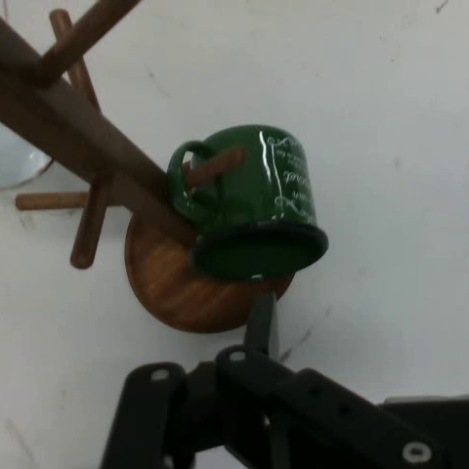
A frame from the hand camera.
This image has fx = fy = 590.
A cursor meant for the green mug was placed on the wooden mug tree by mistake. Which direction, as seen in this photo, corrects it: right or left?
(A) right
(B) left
(A)
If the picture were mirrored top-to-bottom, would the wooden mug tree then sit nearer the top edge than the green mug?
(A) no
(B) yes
(A)
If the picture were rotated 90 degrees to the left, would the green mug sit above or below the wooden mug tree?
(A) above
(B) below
(A)
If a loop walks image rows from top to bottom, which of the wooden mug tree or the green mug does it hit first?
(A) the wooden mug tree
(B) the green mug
(A)
